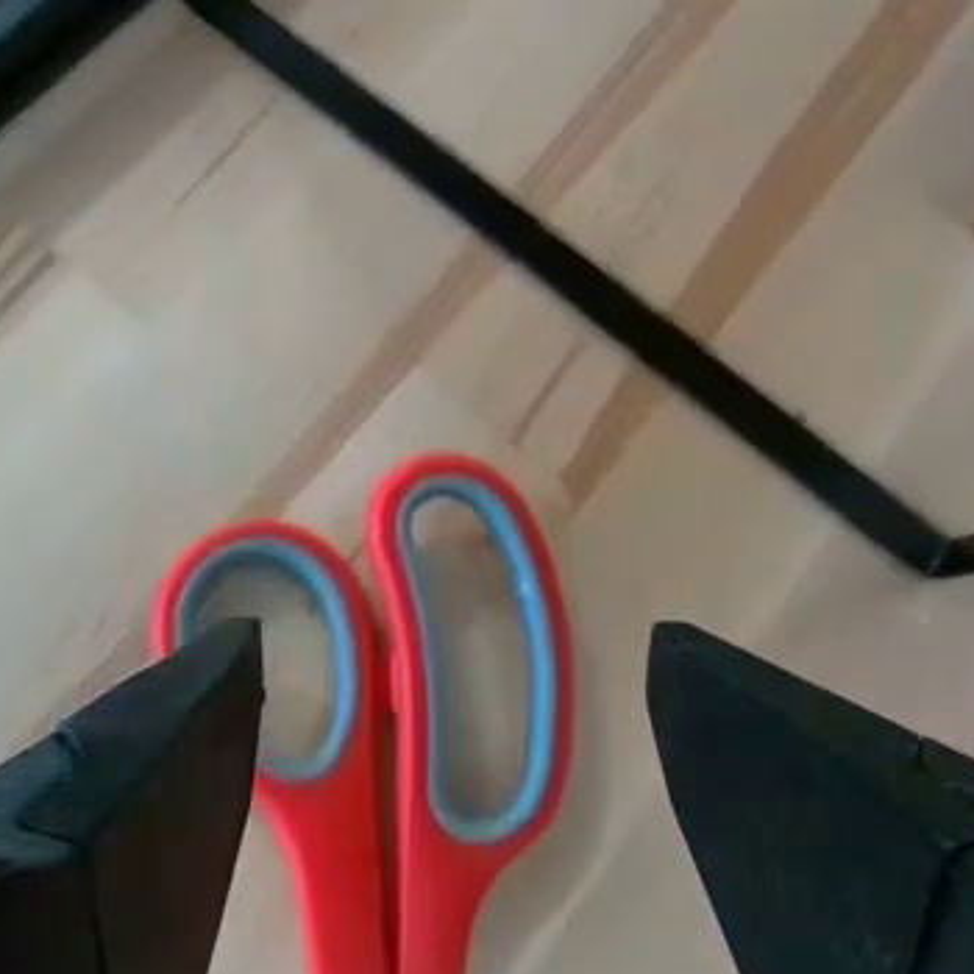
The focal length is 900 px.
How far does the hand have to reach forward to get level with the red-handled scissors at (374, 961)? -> It's 2.0 centimetres.
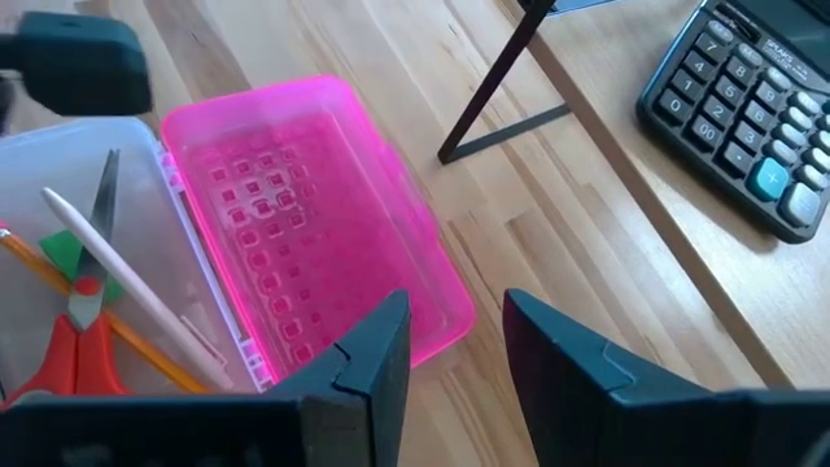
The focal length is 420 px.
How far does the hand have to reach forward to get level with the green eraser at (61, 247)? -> It's 12.4 centimetres.
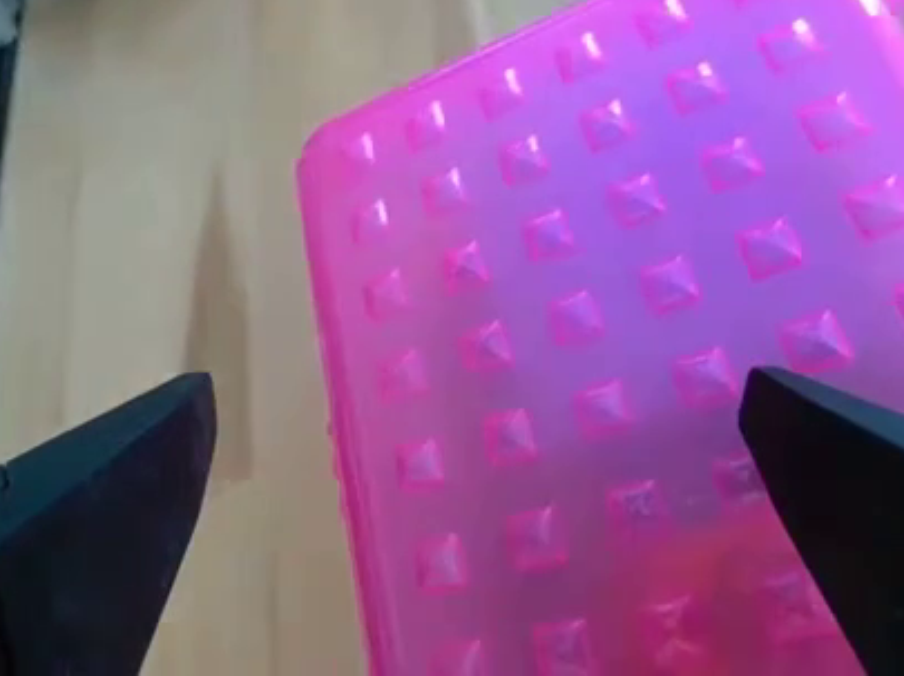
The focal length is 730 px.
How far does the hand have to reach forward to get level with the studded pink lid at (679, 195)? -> It's 3.5 centimetres.
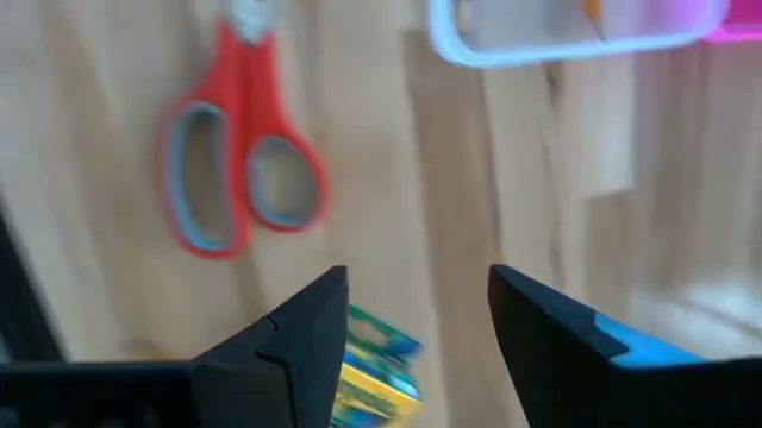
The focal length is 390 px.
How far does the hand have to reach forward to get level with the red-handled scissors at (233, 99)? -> It's 7.4 centimetres.
